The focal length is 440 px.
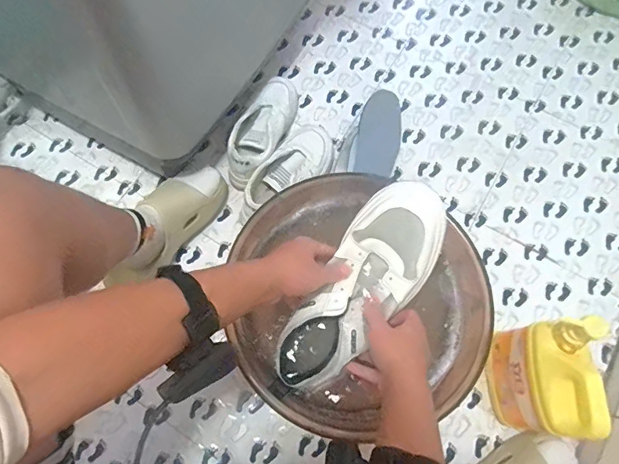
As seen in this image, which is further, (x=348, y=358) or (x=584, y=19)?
(x=584, y=19)

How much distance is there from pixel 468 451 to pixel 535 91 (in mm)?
710

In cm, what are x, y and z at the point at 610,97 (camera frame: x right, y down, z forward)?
(60.8, -27.5, 95.1)

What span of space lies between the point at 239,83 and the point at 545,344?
1.997 ft

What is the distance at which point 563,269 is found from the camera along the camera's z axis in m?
0.831

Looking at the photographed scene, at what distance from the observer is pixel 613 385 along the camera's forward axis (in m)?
0.756

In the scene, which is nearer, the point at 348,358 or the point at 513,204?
the point at 348,358

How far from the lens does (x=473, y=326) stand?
566mm

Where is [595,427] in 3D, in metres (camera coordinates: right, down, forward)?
(0.326, 0.224, 0.537)

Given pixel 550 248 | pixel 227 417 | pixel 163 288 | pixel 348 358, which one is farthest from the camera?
pixel 550 248

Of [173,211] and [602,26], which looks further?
[602,26]

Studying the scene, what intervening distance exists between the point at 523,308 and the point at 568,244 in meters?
0.157

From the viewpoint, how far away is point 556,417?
1.901 feet

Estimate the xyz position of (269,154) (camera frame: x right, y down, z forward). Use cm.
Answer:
(-7.5, -14.1, 79.7)

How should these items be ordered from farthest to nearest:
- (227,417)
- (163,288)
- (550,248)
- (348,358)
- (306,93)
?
(306,93) > (550,248) > (227,417) > (348,358) > (163,288)

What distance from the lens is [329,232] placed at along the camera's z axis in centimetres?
63.4

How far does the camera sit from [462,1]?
1.014m

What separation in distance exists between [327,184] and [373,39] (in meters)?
0.520

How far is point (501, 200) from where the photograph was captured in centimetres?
87.1

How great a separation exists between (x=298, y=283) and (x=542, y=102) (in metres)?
0.742

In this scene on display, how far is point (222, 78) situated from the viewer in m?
0.742

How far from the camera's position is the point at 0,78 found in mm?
785

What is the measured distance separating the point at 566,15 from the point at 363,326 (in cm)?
90.5
